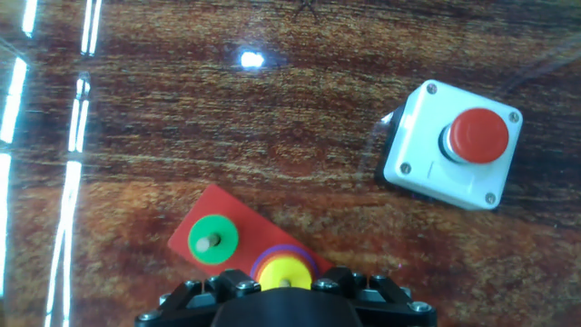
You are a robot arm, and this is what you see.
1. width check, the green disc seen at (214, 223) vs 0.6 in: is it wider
Yes
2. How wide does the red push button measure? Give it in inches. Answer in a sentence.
That'd be about 1.3 in.
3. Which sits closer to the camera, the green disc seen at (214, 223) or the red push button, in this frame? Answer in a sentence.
The red push button is in front.
